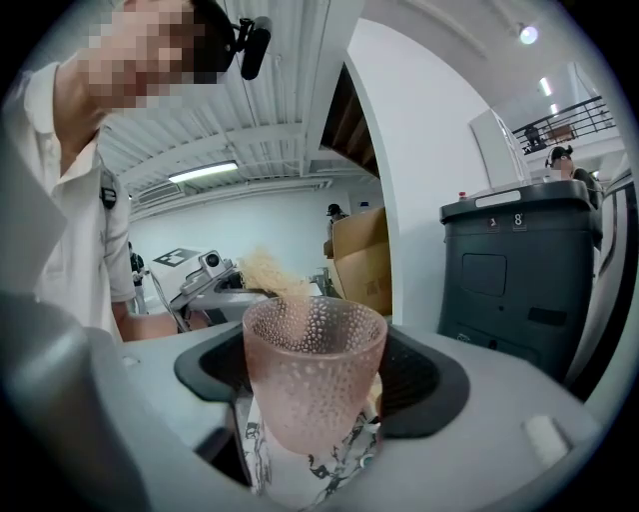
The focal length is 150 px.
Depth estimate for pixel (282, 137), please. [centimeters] 168.7 centimeters
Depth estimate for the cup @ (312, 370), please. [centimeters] 6.2 centimeters
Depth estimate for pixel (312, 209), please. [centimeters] 329.1 centimeters
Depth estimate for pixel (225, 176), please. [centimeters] 275.9 centimeters
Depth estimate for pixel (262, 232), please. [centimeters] 313.2 centimeters
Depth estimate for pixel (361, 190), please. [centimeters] 346.6 centimeters
